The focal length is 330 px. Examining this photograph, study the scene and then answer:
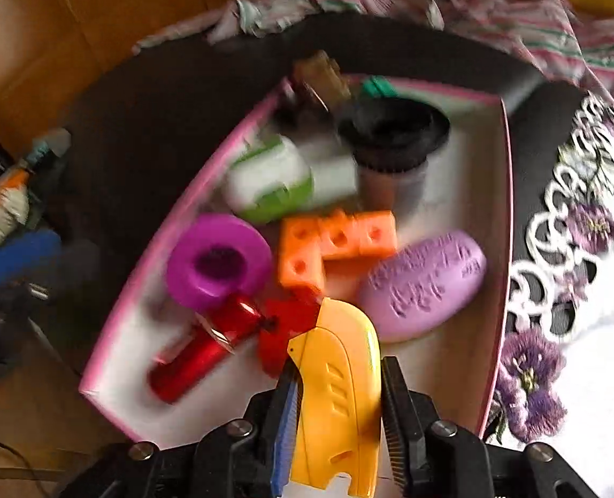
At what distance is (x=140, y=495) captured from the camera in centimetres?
4.9

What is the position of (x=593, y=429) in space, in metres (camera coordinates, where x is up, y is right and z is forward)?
(-0.093, 0.149, 0.103)

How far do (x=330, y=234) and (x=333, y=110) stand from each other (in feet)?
0.383

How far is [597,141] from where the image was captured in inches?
8.40

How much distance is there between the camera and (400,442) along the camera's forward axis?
0.069 meters

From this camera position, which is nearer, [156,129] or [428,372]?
[428,372]

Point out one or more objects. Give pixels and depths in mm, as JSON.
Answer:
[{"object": "pink-rimmed box", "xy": [503, 247], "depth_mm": 144}, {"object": "purple egg", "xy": [423, 287], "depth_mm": 139}, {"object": "magenta spool", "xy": [217, 268], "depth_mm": 173}]

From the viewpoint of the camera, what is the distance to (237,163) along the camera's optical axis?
0.185 meters

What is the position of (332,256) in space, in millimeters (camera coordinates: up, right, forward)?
(-4, 13, 169)

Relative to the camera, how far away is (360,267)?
17.7cm

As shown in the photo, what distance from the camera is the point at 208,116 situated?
33.5 centimetres

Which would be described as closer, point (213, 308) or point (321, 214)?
point (213, 308)

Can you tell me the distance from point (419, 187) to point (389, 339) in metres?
0.086

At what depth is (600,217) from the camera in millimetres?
170

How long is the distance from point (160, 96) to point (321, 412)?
0.479 metres

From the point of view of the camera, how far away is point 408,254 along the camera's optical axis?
15.3cm
